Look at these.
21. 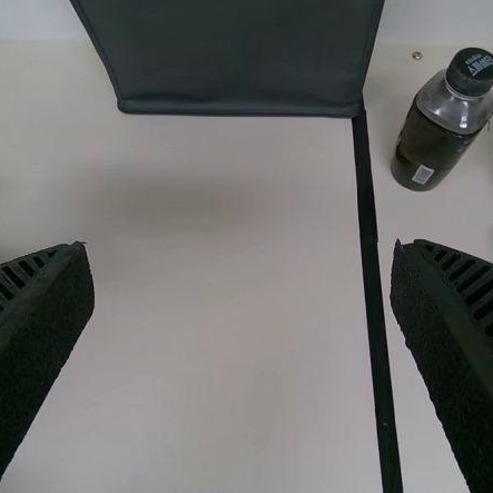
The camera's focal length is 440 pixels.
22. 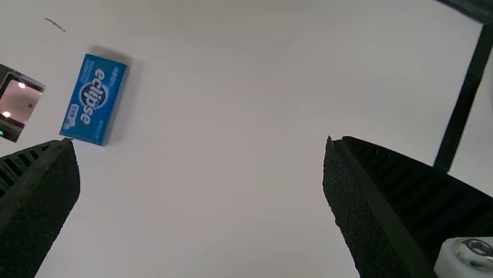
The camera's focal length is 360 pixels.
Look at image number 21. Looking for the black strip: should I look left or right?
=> Right.
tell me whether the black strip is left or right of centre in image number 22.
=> Right.
